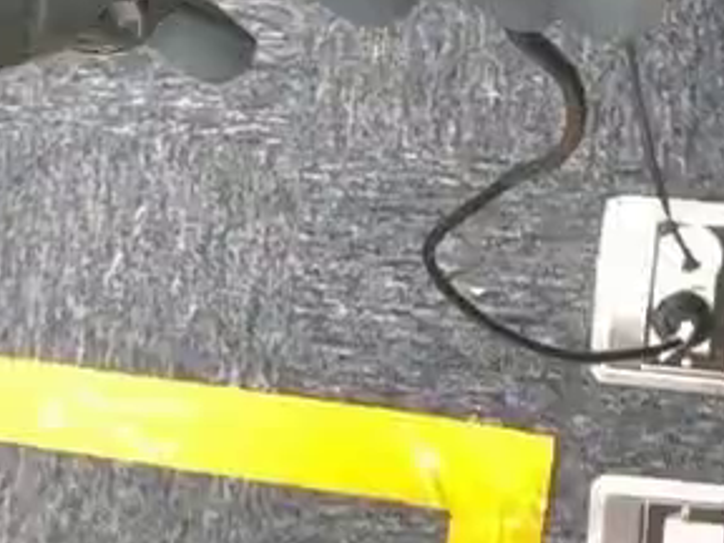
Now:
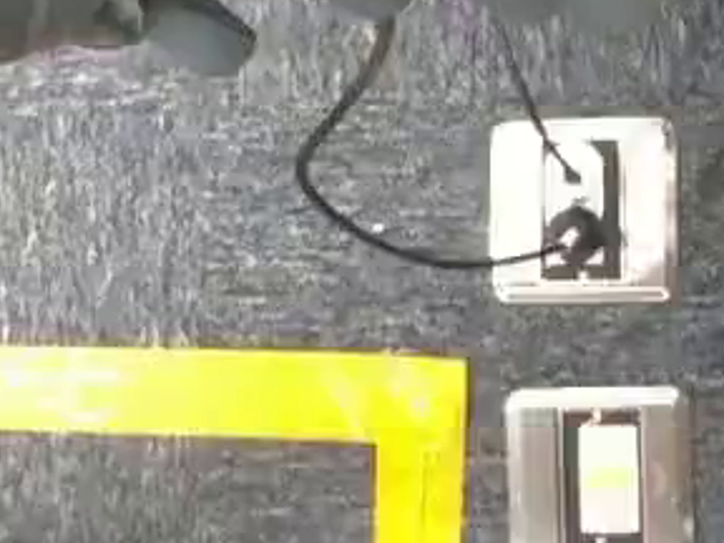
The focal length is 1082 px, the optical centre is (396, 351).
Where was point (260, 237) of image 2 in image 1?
[353, 286]
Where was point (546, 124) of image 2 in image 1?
[668, 203]
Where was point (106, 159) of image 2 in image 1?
[202, 188]
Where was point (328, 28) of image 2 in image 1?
[444, 79]
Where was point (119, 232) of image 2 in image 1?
[207, 264]
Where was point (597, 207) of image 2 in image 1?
[709, 294]
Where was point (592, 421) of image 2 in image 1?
[679, 514]
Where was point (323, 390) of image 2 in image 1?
[401, 451]
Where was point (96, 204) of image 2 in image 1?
[187, 233]
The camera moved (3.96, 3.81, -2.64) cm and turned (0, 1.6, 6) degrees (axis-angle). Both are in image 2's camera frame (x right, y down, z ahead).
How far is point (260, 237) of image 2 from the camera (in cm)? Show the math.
Match in image 1: (353, 286)
Lens distortion: small
With the camera's turn undone = (353, 286) rotated by (0, -1.6, -6) degrees = (316, 292)
Parallax in x = 316 - 260 = 56 px
Pixels from centre = 316 - 396 = -80 px
Depth = (focal length * move right - pixels from centre * move ahead) / parallax = (1082 * 3.96 - (-80) * (-2.64)) / 56 = (4284.72 - 211.2) / 56 = 4073.52 / 56 = 72.7 cm
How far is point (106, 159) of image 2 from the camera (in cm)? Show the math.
Match in image 1: (202, 188)
Lens distortion: small
With the camera's turn undone = (202, 188) rotated by (0, -1.6, -6) degrees = (155, 210)
Parallax in y = 210 - 159 = 51 px
Pixels from centre = 210 - 351 = -141 px
Depth = (focal length * move down - pixels from centre * move ahead) / parallax = (1082 * 3.81 - (-141) * (-2.64)) / 51 = (4122.42 - 372.24) / 51 = 3750.18 / 51 = 73.5 cm
